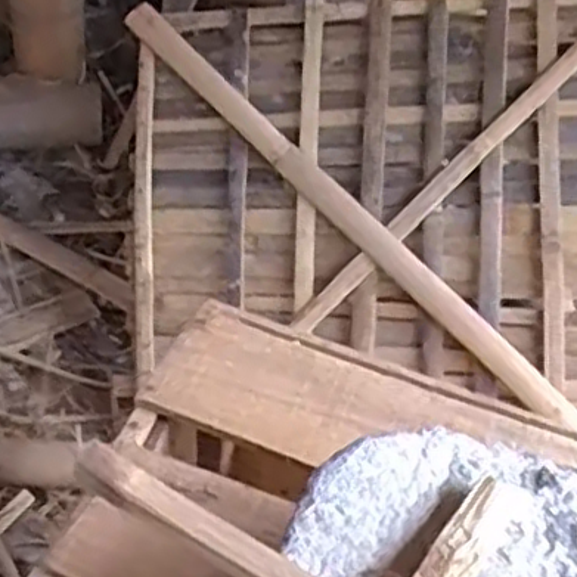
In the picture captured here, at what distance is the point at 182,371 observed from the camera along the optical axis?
1.970 ft

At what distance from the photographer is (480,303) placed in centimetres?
91.4

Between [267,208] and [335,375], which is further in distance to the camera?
[267,208]

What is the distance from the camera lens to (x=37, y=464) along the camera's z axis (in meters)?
0.898

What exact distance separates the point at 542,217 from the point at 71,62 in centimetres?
70.3

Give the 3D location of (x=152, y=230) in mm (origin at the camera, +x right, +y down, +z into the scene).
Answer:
(-145, -62, 991)

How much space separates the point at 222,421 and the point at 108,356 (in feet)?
1.740

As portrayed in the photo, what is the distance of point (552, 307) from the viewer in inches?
35.57

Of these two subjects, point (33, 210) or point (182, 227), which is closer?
point (182, 227)

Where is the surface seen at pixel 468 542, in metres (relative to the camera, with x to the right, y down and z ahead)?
(0.074, 0.104, 0.396)

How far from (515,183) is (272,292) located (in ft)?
0.858

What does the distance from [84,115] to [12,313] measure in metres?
0.346

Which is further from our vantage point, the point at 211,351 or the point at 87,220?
the point at 87,220

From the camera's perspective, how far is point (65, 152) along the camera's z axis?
1.283m

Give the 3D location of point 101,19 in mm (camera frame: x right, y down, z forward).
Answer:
(-330, -474, 1616)

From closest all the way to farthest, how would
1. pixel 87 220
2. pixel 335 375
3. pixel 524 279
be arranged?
1. pixel 335 375
2. pixel 524 279
3. pixel 87 220

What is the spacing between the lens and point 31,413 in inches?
39.15

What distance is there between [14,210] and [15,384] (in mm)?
299

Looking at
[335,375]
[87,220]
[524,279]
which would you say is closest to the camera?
[335,375]

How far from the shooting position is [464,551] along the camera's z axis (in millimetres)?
392

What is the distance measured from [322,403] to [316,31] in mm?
521

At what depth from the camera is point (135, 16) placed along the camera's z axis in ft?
3.296

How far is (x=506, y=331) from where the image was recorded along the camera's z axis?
907 millimetres
